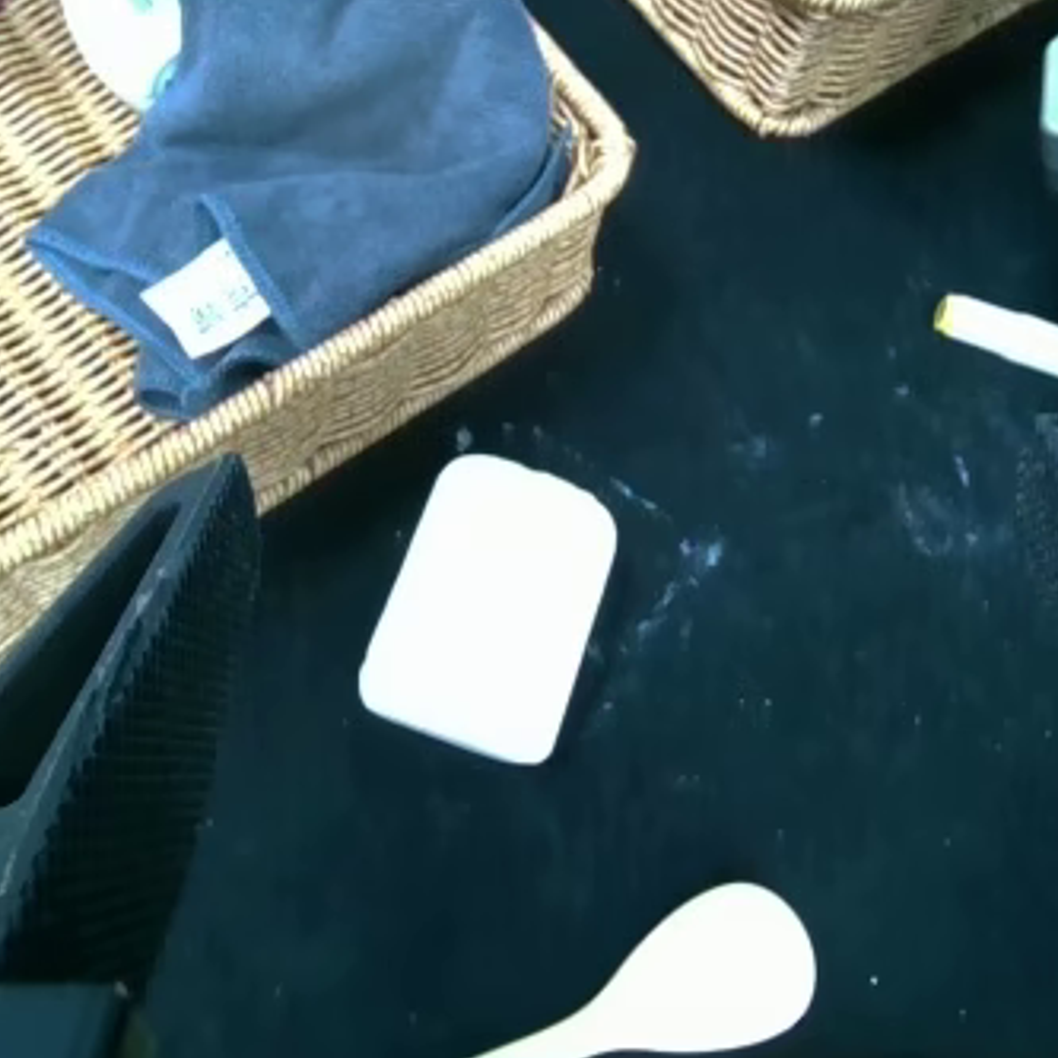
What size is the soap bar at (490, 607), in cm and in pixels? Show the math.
Physical span ≈ 8.6 cm
Edge pixels: (446, 741), (536, 470)
Apparent span = sqrt((536 - 446)^2 + (741 - 470)^2) = 286 px
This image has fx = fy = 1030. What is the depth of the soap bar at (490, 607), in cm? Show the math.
Depth = focal length * physical span / apparent span = 1030 * 8.6 / 286 = 31.0 cm
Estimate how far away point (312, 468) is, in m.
0.324
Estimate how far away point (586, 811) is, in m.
0.305
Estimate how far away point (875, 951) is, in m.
0.300
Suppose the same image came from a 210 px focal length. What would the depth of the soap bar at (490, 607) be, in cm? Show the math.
Depth = focal length * physical span / apparent span = 210 * 8.6 / 286 = 6.3 cm
